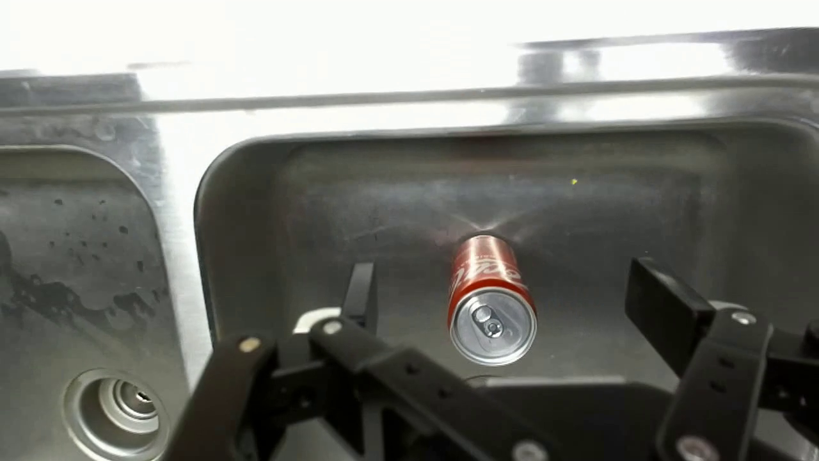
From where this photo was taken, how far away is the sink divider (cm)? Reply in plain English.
27.4 centimetres.
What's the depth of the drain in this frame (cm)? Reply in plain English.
The drain sits about 48.1 centimetres away.
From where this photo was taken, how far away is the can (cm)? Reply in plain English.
It's about 30.5 centimetres away.
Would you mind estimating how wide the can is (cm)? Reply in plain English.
Around 5.1 centimetres across.
